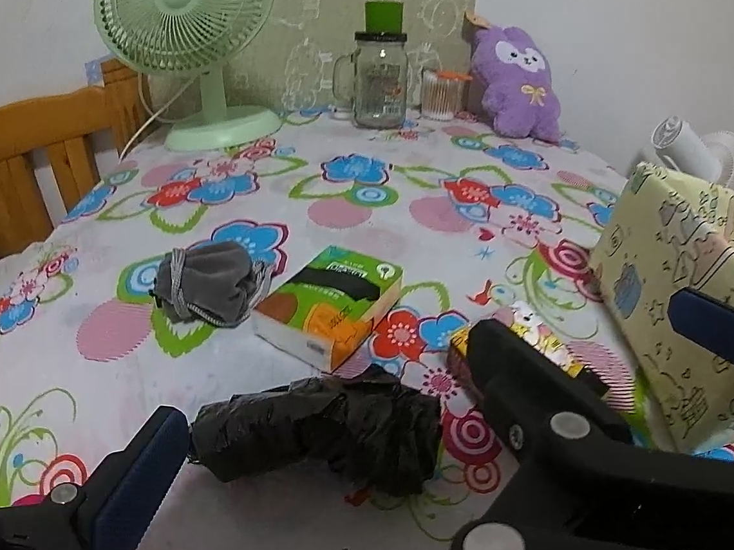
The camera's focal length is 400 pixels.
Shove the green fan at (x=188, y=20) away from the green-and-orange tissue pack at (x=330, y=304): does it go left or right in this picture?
left
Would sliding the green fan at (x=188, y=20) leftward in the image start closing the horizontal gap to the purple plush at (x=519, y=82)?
no
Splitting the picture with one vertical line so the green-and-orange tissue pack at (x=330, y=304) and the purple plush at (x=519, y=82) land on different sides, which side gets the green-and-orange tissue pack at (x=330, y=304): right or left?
left
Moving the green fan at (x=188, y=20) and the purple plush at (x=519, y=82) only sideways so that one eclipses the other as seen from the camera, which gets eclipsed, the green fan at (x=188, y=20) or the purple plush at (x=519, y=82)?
the purple plush
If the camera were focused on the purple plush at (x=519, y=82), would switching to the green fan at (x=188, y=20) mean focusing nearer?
yes
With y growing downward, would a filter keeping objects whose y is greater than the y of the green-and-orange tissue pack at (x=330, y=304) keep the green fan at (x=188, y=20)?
no
